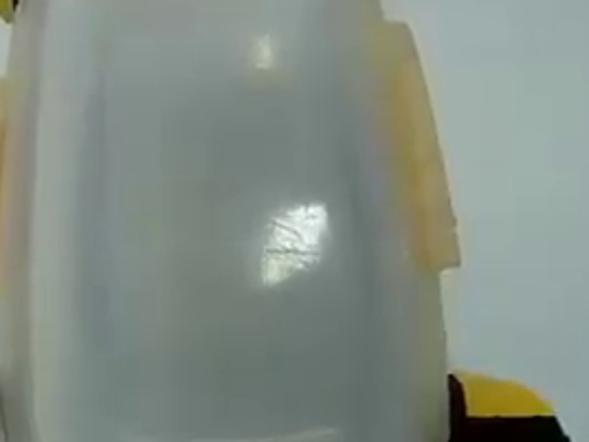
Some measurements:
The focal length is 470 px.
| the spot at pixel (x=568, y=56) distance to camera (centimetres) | 18.7 |
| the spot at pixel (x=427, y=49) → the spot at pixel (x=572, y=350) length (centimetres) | 14.2 |
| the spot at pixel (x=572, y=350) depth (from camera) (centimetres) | 16.2 |
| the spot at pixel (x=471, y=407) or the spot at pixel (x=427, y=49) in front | spot at pixel (x=471, y=407) |
